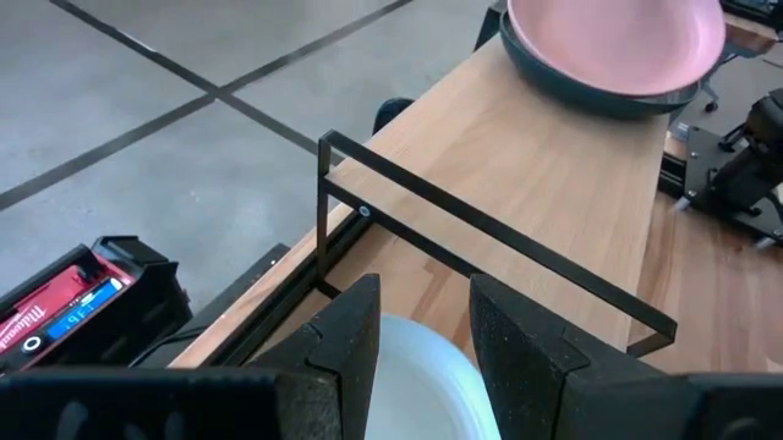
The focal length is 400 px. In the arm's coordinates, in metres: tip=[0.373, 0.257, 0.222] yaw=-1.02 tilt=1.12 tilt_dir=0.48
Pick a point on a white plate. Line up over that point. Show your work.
White plate: pixel (431, 401)
Where the gripper would land: (389, 401)
Gap right in the image ≈ 0.050 m
Gap up in the image ≈ 0.051 m
Image right, in the arm's axes = (cos(yaw), sin(yaw)) = (cos(-1.02), sin(-1.02)) = (0.523, -0.852)
Image up, in the arm's axes = (-sin(yaw), cos(yaw)) = (0.852, 0.523)
Move = gap right * image right + gap up * image up = 0.050 * (0.523, -0.852) + 0.051 * (0.852, 0.523) = (0.070, -0.016) m
Target = tip + move = (0.373, 0.257) + (0.070, -0.016) = (0.443, 0.241) m
Length of the move = sqrt(0.070^2 + (-0.016)^2) = 0.072 m
Already lined up (within 0.02 m)? 0.072 >= 0.02, so no
